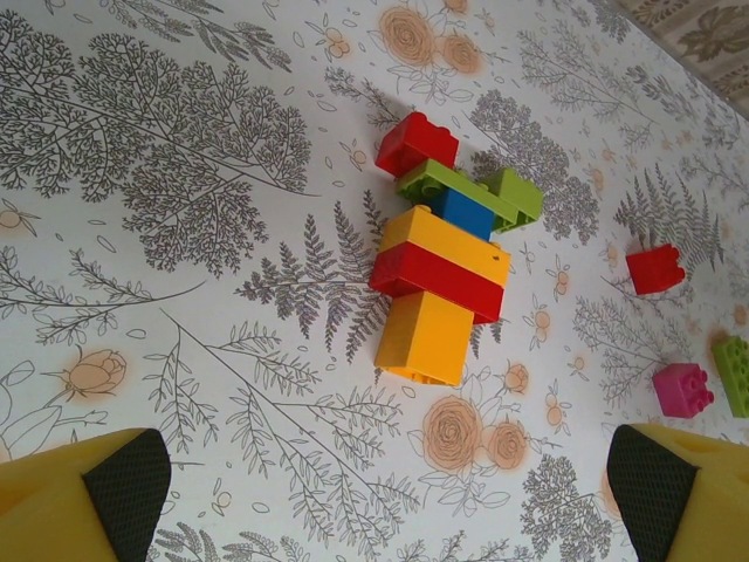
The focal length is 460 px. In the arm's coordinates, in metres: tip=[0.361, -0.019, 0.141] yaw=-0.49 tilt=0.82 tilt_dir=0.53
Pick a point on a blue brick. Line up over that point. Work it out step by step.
Blue brick: pixel (451, 205)
Going straight down, the gripper lands at: (248, 414)
Offset right in the image: about 0.091 m
Offset up in the image: about 0.102 m
Image right, in the arm's axes = (cos(yaw), sin(yaw)) = (cos(-0.49), sin(-0.49)) = (0.882, -0.471)
Image up, in the arm's axes = (-sin(yaw), cos(yaw)) = (0.471, 0.882)
Move = offset right * image right + offset up * image up = 0.091 * (0.882, -0.471) + 0.102 * (0.471, 0.882) = (0.128, 0.047) m
Target = tip + move = (0.361, -0.019) + (0.128, 0.047) = (0.489, 0.028) m
Distance to move = sqrt(0.128^2 + 0.047^2) = 0.136 m
Lined up to begin with (within 0.02 m)? 0.136 >= 0.02, so no
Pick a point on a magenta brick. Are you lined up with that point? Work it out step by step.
Magenta brick: pixel (682, 392)
Going straight down, the gripper lands at: (248, 414)
Offset right in the image: about 0.303 m
Offset up in the image: about 0.002 m
Image right, in the arm's axes = (cos(yaw), sin(yaw)) = (cos(-0.49), sin(-0.49)) = (0.882, -0.471)
Image up, in the arm's axes = (-sin(yaw), cos(yaw)) = (0.471, 0.882)
Move = offset right * image right + offset up * image up = 0.303 * (0.882, -0.471) + 0.002 * (0.471, 0.882) = (0.268, -0.141) m
Target = tip + move = (0.361, -0.019) + (0.268, -0.141) = (0.629, -0.160) m
Distance to move = sqrt(0.268^2 + (-0.141)^2) = 0.303 m
Lined up (within 0.02 m)? 0.303 >= 0.02, so no
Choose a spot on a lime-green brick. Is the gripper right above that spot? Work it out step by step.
Lime-green brick: pixel (732, 351)
Going straight down, the gripper lands at: (248, 414)
Offset right in the image: about 0.397 m
Offset up in the image: about 0.033 m
Image right, in the arm's axes = (cos(yaw), sin(yaw)) = (cos(-0.49), sin(-0.49)) = (0.882, -0.471)
Image up, in the arm's axes = (-sin(yaw), cos(yaw)) = (0.471, 0.882)
Move = offset right * image right + offset up * image up = 0.397 * (0.882, -0.471) + 0.033 * (0.471, 0.882) = (0.366, -0.158) m
Target = tip + move = (0.361, -0.019) + (0.366, -0.158) = (0.727, -0.177) m
Distance to move = sqrt(0.366^2 + (-0.158)^2) = 0.399 m
Lined up (within 0.02 m)? 0.399 >= 0.02, so no
